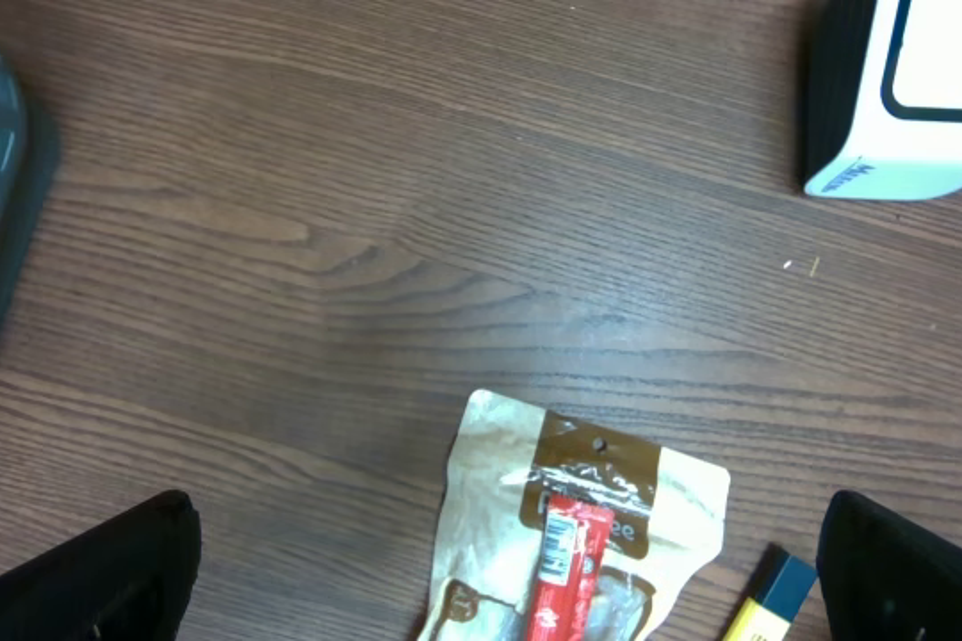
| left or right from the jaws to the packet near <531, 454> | right |
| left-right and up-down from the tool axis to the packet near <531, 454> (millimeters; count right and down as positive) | (18, 138) |
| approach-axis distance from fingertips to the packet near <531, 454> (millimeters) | 189 |
